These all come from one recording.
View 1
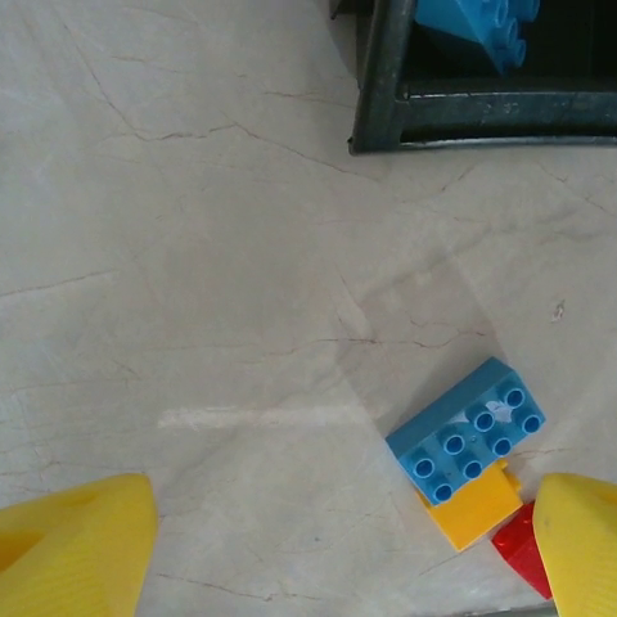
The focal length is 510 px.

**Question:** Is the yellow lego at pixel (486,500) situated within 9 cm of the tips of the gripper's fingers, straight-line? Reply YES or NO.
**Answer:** NO

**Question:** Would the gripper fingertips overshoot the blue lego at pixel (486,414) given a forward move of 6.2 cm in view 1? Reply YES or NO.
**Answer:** NO

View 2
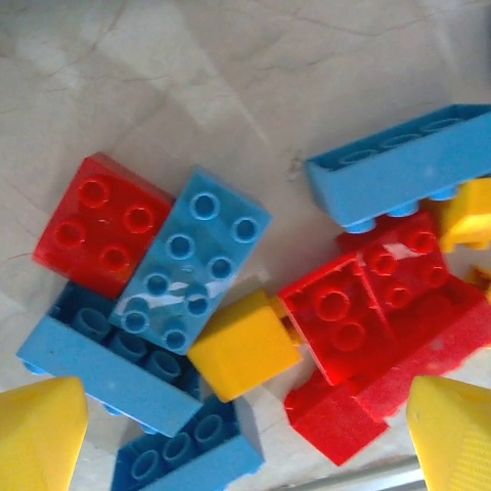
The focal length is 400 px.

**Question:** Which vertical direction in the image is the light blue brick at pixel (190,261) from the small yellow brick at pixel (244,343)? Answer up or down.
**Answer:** up

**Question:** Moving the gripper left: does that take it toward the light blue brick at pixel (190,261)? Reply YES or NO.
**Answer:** YES

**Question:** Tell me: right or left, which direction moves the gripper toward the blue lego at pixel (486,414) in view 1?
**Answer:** right

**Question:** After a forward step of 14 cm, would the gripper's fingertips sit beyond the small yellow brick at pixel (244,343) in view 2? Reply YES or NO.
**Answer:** YES

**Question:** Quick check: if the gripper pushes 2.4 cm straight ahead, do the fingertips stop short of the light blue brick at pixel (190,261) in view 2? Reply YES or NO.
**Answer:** YES

